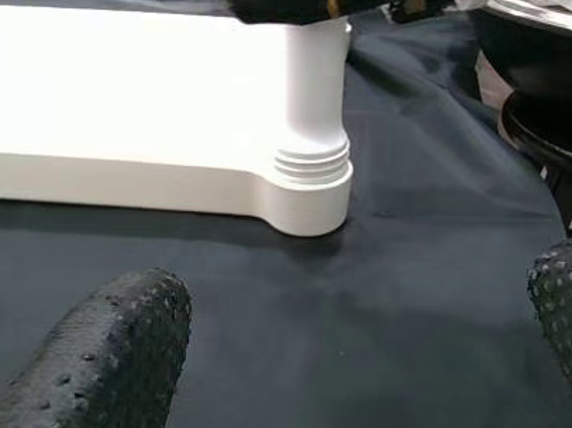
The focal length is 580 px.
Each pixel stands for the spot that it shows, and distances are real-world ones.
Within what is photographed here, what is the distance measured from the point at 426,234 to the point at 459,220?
1.64 inches

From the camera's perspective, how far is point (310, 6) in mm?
270

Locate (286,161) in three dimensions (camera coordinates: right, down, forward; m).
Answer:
(0.002, -0.034, 0.370)

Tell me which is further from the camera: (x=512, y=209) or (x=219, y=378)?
(x=512, y=209)

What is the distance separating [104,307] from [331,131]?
299 millimetres

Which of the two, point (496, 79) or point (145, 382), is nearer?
point (145, 382)

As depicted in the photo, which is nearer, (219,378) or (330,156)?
(219,378)

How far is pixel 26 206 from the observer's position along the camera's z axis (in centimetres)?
41.2

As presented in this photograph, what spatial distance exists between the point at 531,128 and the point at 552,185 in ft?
0.182

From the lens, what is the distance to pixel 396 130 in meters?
0.552

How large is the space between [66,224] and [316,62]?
0.656 ft

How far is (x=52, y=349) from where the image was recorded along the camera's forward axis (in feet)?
0.227

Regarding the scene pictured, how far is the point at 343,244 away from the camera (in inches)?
15.05

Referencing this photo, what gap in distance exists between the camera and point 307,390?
0.919 feet

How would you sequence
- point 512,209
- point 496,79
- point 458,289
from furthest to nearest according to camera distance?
point 496,79 → point 512,209 → point 458,289

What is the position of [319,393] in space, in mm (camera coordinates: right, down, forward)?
(17, 90, 278)

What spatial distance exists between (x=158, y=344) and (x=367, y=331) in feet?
0.801

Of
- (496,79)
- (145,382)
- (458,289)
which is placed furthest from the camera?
(496,79)

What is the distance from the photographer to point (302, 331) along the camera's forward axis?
1.029 feet

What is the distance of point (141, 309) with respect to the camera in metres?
0.079

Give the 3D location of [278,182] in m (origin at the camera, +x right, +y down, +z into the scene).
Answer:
(-0.004, -0.021, 0.380)

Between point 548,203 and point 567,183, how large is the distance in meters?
0.030

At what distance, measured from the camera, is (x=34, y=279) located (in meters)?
0.348
